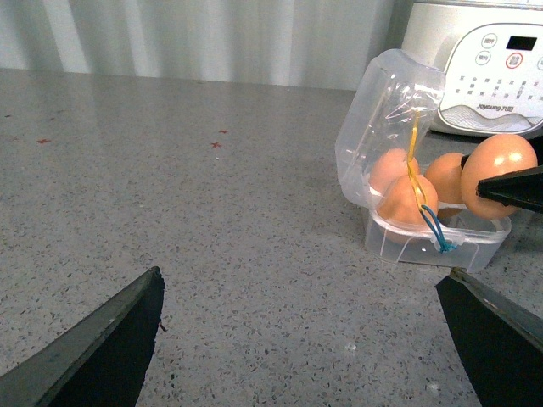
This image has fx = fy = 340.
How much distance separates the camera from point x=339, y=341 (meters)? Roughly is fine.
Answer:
0.20 m
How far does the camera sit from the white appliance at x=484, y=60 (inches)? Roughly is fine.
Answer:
17 in
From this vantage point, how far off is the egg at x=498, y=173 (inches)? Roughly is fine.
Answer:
9 in
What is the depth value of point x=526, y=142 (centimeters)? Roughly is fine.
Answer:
23 cm
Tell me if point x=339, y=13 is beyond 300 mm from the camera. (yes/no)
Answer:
yes
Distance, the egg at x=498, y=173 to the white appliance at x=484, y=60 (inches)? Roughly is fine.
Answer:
12 in
